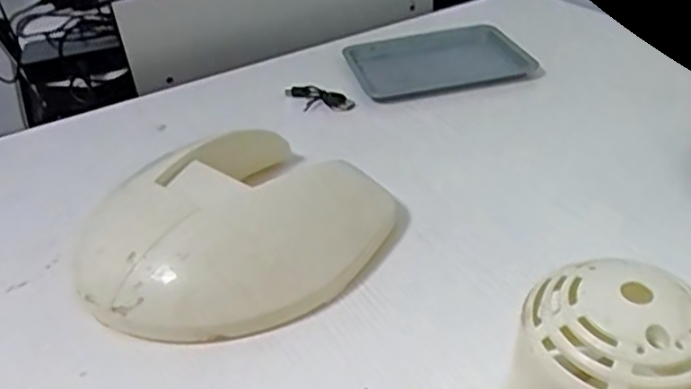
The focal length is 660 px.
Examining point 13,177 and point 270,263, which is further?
point 13,177

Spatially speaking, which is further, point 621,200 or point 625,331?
point 621,200

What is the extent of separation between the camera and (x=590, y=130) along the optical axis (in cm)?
52.9

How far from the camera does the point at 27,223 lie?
832mm

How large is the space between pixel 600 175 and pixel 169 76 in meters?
0.460

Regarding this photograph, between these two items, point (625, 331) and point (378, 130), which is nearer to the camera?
point (625, 331)

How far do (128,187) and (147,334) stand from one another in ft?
0.361

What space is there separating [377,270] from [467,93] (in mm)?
259

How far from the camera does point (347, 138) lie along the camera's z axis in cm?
55.6

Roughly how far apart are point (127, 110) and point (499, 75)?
1.227 feet

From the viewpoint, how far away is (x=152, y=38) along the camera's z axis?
26.44 inches

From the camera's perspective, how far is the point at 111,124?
2.242 ft

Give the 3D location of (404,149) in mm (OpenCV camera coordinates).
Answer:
(49, -37, 541)

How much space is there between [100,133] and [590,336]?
1.873ft

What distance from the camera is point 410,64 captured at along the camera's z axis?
2.178 ft

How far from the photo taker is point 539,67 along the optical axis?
0.622m

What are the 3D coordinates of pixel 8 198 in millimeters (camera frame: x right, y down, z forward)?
(-380, 5, 739)

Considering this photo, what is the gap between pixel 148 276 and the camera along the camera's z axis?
0.375 m

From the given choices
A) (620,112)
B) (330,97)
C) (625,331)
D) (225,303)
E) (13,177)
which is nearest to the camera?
(625,331)

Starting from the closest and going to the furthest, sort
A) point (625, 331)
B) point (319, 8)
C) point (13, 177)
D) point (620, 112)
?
point (625, 331) → point (620, 112) → point (13, 177) → point (319, 8)

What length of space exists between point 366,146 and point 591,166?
0.177 m

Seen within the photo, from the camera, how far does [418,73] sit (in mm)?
644

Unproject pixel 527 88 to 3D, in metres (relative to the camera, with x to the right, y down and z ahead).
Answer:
(0.167, -0.098, 0.602)
